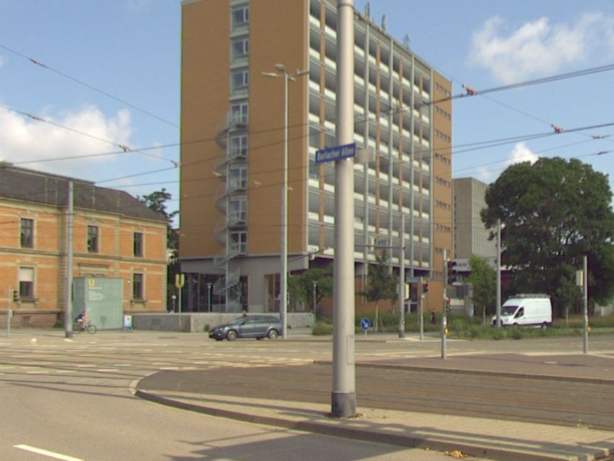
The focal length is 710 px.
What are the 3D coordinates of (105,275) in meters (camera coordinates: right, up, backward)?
(-15.62, -3.54, -57.82)

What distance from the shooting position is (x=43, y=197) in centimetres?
6392

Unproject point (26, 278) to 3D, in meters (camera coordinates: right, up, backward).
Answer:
(-23.27, -4.03, -62.66)

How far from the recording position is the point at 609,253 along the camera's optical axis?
247 ft

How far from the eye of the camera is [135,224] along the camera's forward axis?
72.8 meters

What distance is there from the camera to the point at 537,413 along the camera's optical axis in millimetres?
11013

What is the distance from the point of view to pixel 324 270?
75.3m

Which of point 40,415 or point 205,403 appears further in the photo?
point 205,403

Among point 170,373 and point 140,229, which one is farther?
point 140,229

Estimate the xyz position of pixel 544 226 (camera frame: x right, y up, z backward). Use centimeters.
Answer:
(2633, 45, -7632)

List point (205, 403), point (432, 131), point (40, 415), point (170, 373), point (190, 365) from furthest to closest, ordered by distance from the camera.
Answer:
point (190, 365) → point (170, 373) → point (205, 403) → point (40, 415) → point (432, 131)

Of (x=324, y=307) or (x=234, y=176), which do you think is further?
(x=234, y=176)

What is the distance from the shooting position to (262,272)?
3167 inches

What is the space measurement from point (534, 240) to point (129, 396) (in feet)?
227

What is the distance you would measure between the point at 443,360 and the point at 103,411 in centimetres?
1293

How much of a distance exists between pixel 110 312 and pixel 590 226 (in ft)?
161

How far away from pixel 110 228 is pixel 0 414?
59.4m

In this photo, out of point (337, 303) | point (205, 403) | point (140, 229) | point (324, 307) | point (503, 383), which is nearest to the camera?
point (205, 403)

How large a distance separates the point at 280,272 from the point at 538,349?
5265 centimetres

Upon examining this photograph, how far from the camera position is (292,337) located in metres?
37.1

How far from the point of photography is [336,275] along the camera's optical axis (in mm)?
74822

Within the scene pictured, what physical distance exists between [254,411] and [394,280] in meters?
45.9

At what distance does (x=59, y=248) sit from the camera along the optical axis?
214 ft
